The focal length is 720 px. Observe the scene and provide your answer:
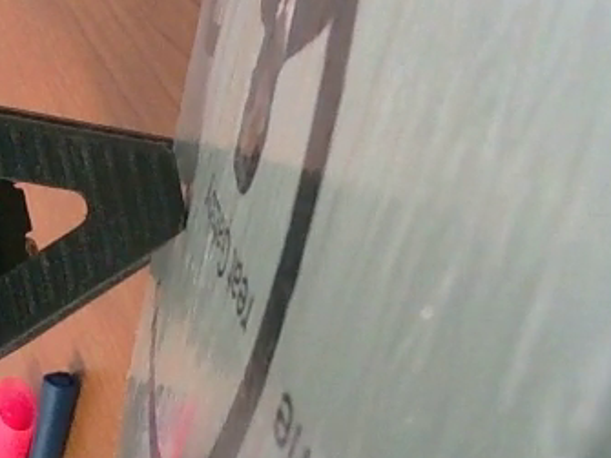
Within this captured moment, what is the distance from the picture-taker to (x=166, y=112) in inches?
7.73

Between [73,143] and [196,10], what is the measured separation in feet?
0.246

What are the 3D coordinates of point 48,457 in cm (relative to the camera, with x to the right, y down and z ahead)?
(-9.3, 8.3, 25.1)

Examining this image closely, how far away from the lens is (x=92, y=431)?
23.5 cm

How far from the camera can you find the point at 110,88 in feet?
0.749

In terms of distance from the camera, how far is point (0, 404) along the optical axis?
0.273 metres

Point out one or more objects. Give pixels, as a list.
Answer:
- cover [566, 291]

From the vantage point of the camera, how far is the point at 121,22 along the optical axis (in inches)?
8.71

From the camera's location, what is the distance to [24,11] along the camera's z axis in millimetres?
306

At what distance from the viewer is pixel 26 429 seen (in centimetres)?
26.6

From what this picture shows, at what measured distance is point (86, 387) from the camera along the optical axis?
24.0 centimetres

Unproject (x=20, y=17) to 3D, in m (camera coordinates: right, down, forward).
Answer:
(-0.123, -0.091, 0.308)
